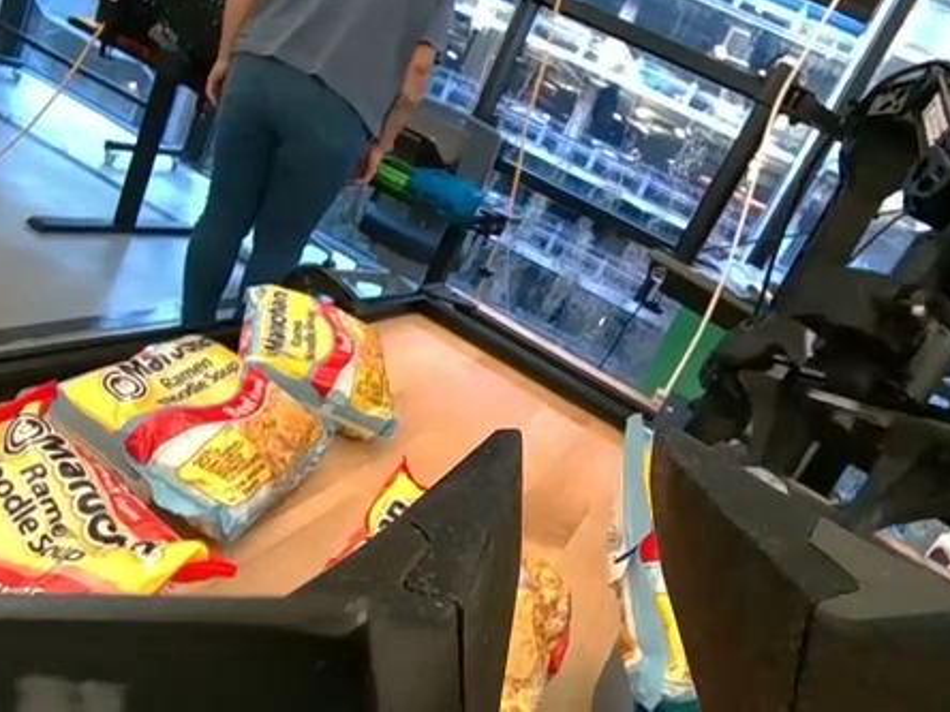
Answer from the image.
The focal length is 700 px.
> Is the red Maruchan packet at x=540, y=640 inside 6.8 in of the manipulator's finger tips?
No.
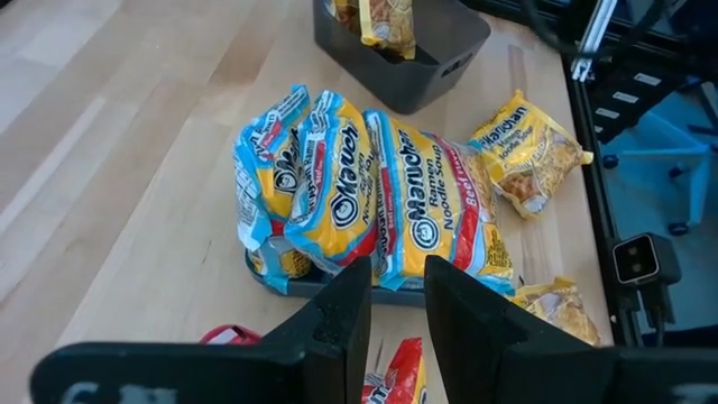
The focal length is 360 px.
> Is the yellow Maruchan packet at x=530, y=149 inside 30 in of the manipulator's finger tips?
Yes.
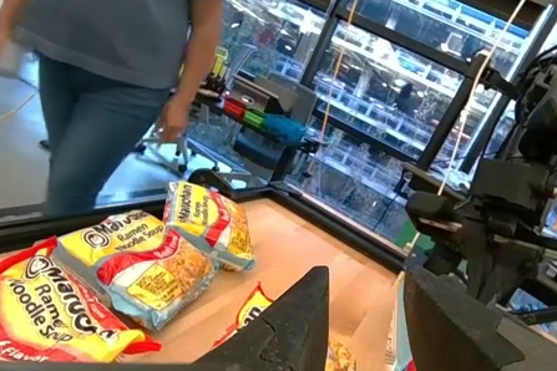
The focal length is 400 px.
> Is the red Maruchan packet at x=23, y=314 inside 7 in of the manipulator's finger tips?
No.
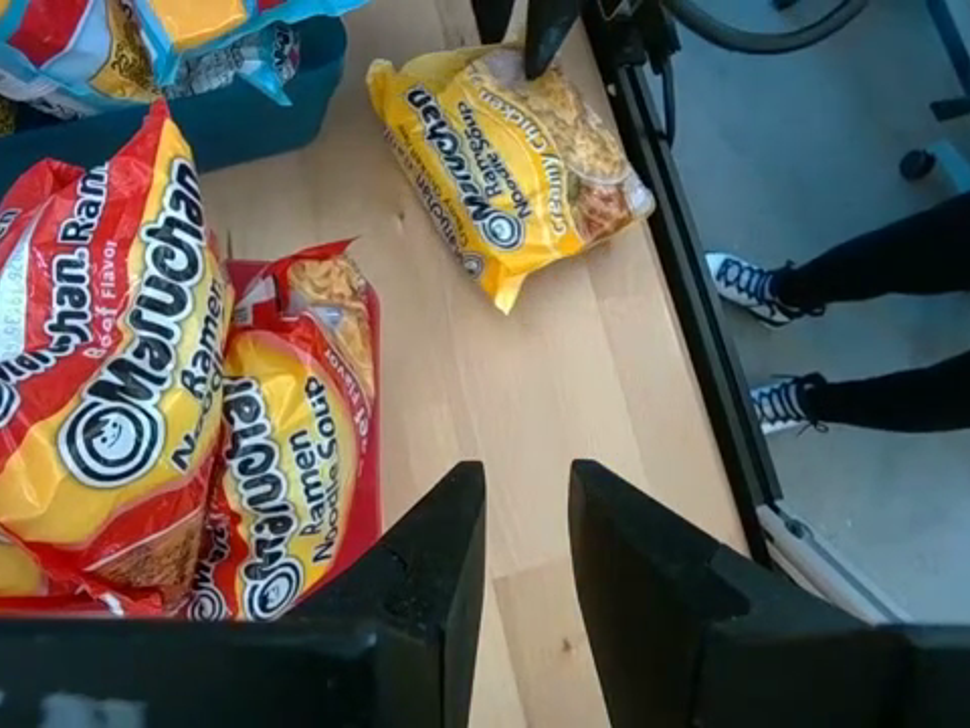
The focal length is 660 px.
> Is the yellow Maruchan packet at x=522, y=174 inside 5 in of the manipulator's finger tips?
No.
